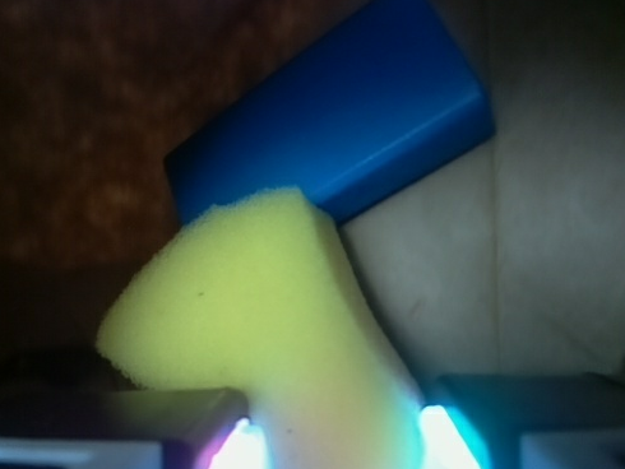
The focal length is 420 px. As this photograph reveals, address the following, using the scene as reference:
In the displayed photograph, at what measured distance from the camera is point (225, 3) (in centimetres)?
8.5

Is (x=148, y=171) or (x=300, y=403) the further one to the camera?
(x=148, y=171)

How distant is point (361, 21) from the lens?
8.1cm

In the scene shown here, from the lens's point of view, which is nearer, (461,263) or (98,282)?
(461,263)

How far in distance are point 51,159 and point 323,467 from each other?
0.270 feet

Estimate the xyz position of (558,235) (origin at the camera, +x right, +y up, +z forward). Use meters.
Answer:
(0.042, 0.000, 0.069)

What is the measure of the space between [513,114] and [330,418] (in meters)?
0.062

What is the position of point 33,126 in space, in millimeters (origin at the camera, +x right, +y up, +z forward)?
(-56, 22, 83)

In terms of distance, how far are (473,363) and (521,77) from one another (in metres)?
0.052

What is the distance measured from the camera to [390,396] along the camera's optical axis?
6.9 centimetres

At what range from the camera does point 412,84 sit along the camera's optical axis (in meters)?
0.075

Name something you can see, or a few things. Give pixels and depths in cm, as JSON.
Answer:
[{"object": "green sponge", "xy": [282, 349], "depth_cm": 7.2}, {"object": "smooth blue block", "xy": [341, 102], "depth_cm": 8.0}]

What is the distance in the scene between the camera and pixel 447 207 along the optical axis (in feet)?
0.259

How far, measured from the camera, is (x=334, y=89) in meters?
0.081

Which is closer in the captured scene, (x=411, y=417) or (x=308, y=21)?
(x=411, y=417)

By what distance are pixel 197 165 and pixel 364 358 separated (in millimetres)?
54

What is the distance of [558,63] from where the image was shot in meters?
0.072

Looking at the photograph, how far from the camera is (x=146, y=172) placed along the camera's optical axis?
0.332 ft
